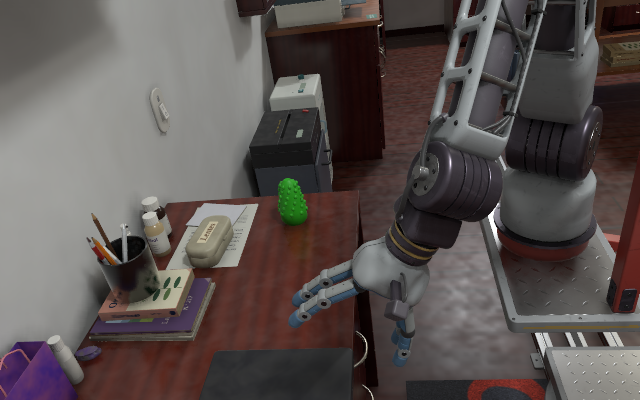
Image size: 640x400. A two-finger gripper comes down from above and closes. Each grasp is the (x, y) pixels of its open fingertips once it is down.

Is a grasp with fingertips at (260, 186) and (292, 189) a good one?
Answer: No

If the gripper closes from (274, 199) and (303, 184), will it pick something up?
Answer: Yes

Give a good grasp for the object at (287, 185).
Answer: [[272, 190], [306, 192]]

